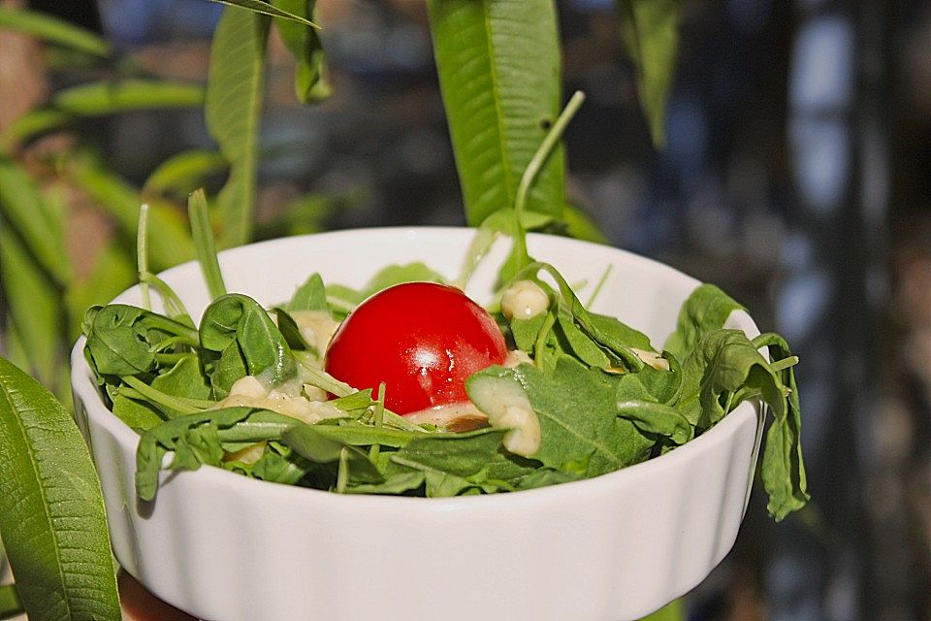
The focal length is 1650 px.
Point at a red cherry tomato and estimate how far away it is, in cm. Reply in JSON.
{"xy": [415, 344], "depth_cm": 29.9}
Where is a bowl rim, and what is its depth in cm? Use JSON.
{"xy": [410, 503], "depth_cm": 24.6}
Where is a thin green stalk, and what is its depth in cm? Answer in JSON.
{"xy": [536, 168], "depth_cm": 34.1}
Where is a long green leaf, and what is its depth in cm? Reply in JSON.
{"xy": [237, 114], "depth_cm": 32.2}
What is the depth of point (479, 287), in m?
0.357
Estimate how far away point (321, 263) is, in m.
0.353
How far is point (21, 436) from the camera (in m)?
0.266
